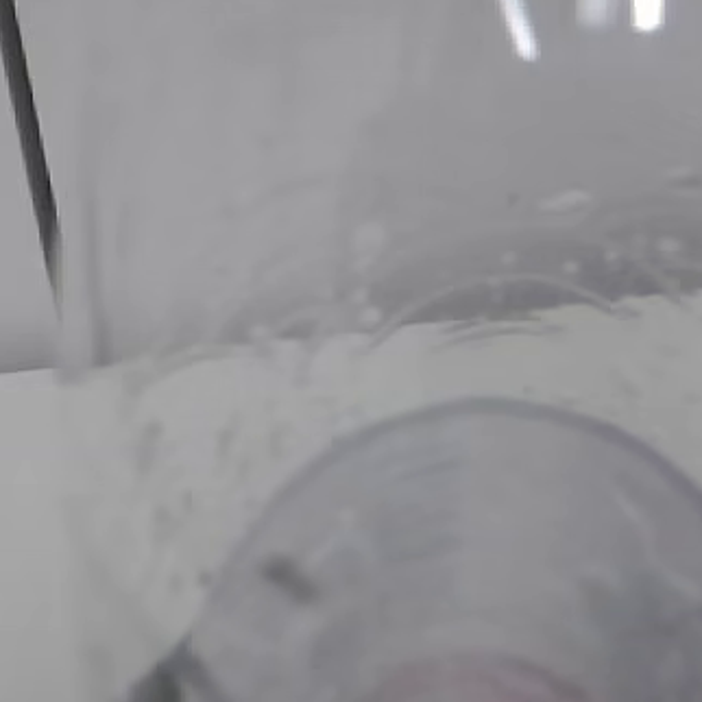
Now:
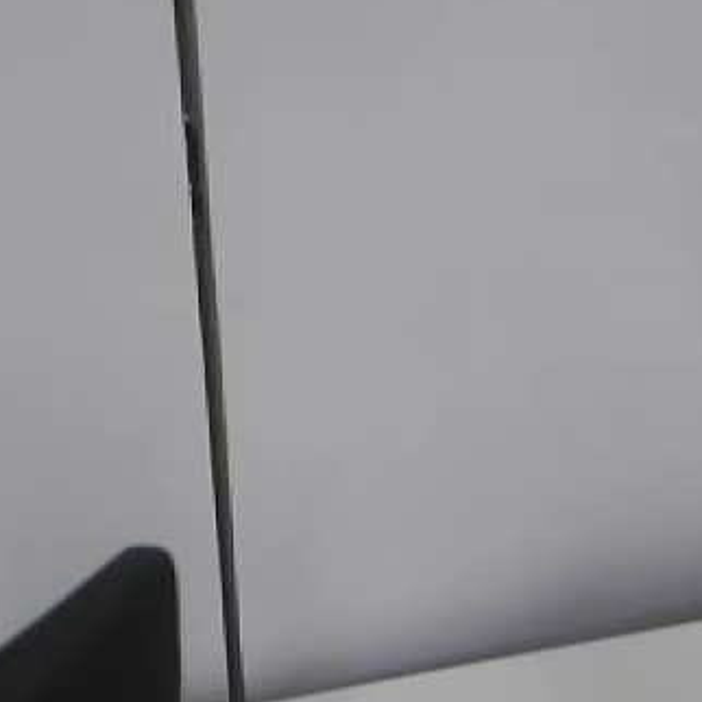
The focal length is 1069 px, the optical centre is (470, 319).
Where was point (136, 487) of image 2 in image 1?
out of view
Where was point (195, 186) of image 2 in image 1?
out of view
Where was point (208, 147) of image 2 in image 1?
out of view
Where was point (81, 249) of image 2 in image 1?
out of view
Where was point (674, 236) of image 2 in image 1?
out of view
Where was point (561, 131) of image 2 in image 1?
out of view
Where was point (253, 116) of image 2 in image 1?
out of view
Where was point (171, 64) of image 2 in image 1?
out of view
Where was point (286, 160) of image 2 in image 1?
out of view
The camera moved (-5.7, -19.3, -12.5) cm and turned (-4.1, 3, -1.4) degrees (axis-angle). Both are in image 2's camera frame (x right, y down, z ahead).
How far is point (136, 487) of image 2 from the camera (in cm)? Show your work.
Match in image 1: out of view, so can't triangulate
Depth by eye ~ 42.5 cm
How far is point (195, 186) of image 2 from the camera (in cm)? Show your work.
Match in image 1: out of view, so can't triangulate
Depth by eye ~ 36.4 cm
